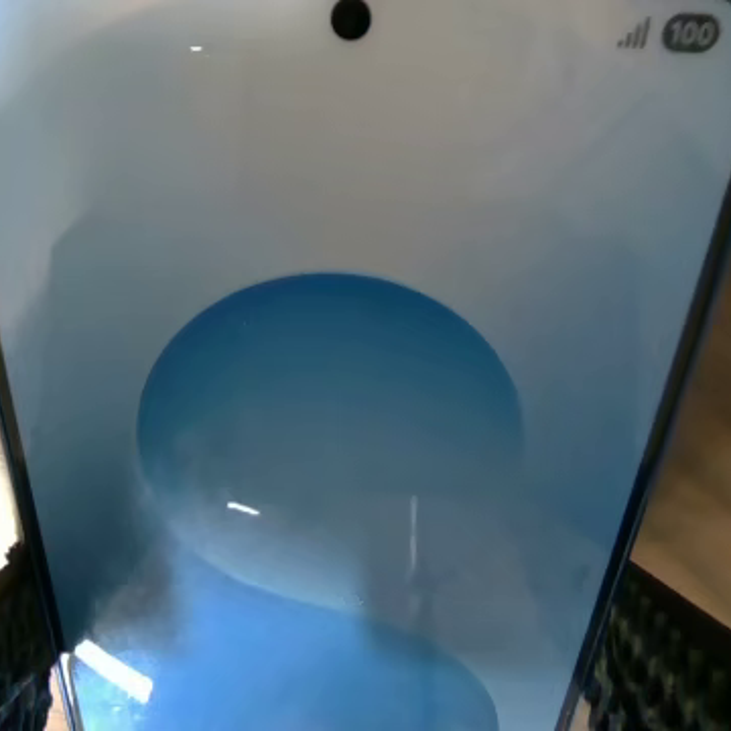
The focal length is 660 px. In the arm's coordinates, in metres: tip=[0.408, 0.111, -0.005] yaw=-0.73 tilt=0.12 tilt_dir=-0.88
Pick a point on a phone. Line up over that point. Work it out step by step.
Phone: pixel (348, 222)
Spot straight below the gripper: (320, 599)
Gap right in the picture: about 0.002 m
Gap up in the picture: about 0.058 m
Picture right, in the arm's axes = (cos(yaw), sin(yaw)) = (cos(-0.73), sin(-0.73)) = (0.745, -0.667)
Picture up, in the arm's axes = (-sin(yaw), cos(yaw)) = (0.667, 0.745)
Move = gap right * picture right + gap up * picture up = 0.002 * (0.745, -0.667) + 0.058 * (0.667, 0.745) = (0.040, 0.042) m
Target = tip + move = (0.408, 0.111) + (0.040, 0.042) = (0.448, 0.153) m
Distance to move = sqrt(0.040^2 + 0.042^2) = 0.058 m
Lined up before moving (within 0.02 m)? 0.058 >= 0.02, so no
